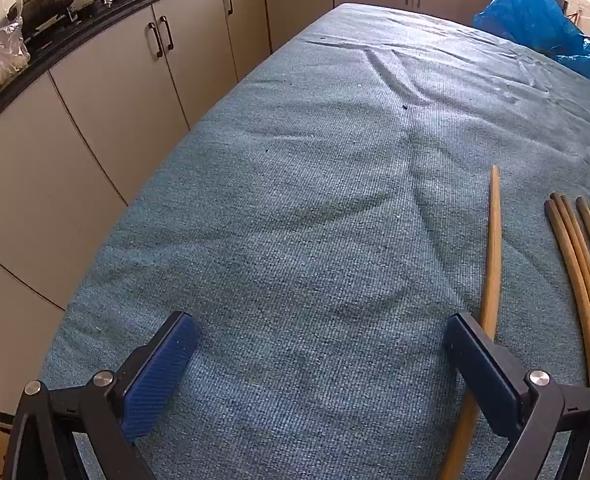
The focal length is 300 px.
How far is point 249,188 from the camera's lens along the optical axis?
152 mm

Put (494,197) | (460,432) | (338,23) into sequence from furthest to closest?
1. (338,23)
2. (494,197)
3. (460,432)

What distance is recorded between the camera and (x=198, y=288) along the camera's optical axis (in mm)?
123

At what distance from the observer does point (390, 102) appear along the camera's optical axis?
191 mm

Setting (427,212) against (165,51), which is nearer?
(427,212)

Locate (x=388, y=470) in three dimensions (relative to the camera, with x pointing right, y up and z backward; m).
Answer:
(0.031, -0.083, -0.078)

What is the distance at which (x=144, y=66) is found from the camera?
2.298 feet

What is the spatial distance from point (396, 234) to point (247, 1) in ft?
4.644

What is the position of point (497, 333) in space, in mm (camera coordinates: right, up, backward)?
(86, -42, -101)

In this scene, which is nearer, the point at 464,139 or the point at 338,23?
the point at 464,139

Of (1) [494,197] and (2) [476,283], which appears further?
(1) [494,197]

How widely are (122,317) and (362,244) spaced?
11.5 cm

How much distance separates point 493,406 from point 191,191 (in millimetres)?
165

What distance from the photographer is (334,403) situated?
9.4 centimetres

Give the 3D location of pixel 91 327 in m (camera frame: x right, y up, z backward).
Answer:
(-0.099, -0.043, -0.114)

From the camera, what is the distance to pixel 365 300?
0.380 feet

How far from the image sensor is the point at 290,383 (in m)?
0.100

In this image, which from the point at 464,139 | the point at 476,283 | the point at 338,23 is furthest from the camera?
the point at 338,23

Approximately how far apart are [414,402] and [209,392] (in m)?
0.077

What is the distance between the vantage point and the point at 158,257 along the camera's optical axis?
13.2 centimetres

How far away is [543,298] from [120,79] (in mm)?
949

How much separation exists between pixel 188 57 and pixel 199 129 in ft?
3.099

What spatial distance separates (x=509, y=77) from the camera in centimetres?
22.6
